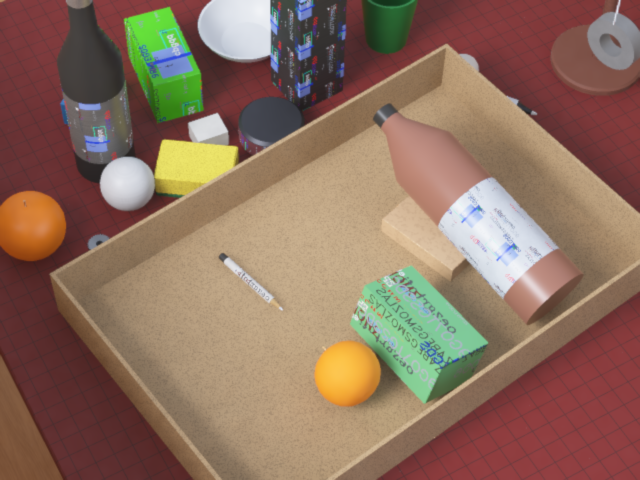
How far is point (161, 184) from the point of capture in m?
1.753

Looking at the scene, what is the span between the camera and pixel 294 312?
1671 mm

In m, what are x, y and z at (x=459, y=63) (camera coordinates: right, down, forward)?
(0.180, -0.228, 1.824)

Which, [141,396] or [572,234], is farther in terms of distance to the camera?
[572,234]

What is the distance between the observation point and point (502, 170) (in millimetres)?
1804

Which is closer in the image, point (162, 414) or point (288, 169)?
point (162, 414)

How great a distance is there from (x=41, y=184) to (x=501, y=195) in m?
0.579

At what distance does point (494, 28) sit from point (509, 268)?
47.6cm

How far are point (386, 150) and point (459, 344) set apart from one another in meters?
0.352

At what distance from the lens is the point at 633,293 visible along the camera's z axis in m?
1.692

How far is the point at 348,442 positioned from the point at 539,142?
0.466 metres

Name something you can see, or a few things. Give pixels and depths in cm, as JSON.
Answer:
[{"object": "pen", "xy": [249, 280], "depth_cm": 168.6}, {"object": "bottle", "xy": [478, 216], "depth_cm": 162.7}]

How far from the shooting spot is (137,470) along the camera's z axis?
1549 millimetres

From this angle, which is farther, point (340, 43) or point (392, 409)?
point (340, 43)

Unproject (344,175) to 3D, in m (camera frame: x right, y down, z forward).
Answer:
(0.031, -0.082, 1.795)

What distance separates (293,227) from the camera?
1745mm

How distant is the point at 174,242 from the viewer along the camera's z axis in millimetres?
1726

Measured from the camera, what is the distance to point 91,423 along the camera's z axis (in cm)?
158.2
